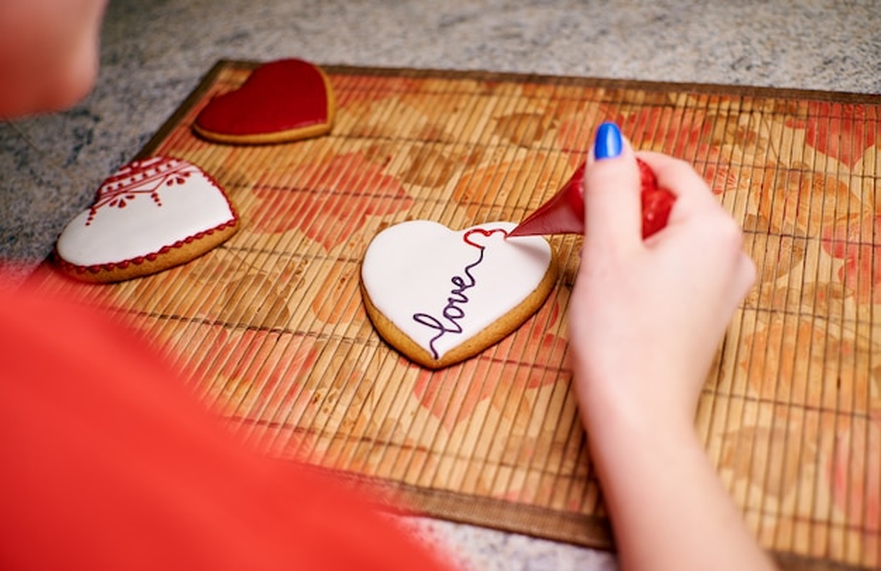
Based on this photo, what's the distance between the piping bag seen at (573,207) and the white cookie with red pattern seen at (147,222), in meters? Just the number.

0.208

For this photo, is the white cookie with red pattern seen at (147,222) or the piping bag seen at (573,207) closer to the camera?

piping bag

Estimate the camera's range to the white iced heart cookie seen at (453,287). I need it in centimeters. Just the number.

52.1

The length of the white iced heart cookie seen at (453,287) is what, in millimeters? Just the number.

82

